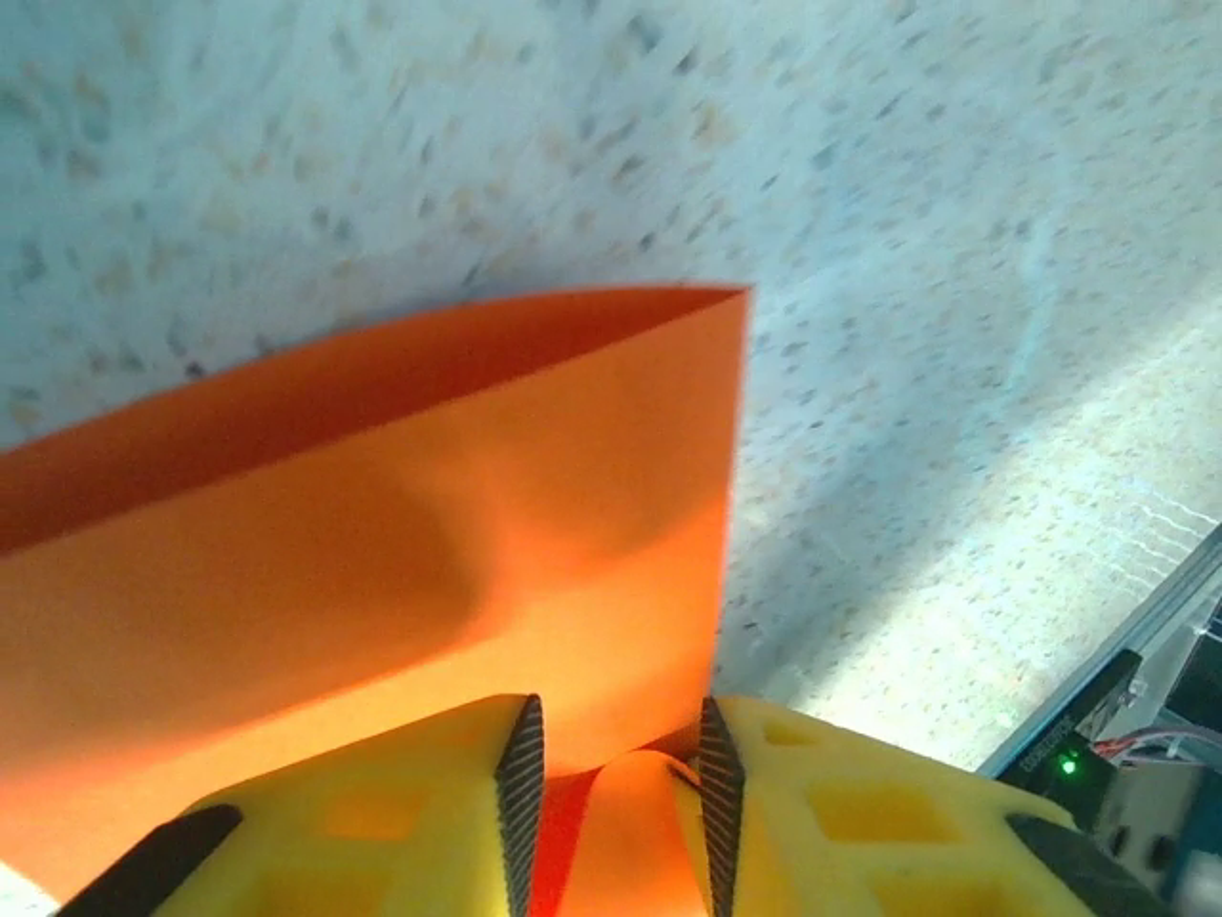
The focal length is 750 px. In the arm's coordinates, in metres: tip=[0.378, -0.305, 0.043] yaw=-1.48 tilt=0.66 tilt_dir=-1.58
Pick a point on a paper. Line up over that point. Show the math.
Paper: at (480, 518)
Spot straight below the gripper: (514, 615)
Gap right in the image ≈ -0.003 m
Gap up in the image ≈ 0.019 m
Image right, in the arm's axes = (cos(yaw), sin(yaw)) = (cos(-1.48), sin(-1.48)) = (0.091, -0.996)
Image up, in the arm's axes = (-sin(yaw), cos(yaw)) = (0.996, 0.091)
Move = gap right · image right + gap up · image up = -0.003 · (0.091, -0.996) + 0.019 · (0.996, 0.091) = (0.019, 0.005) m
Goal = tip + move = (0.378, -0.305) + (0.019, 0.005) = (0.397, -0.300) m
Length of the move = √(0.019² + 0.005²) = 0.01965 m
Lined up already (within 0.02 m)? 0.01965 < 0.02, so yes
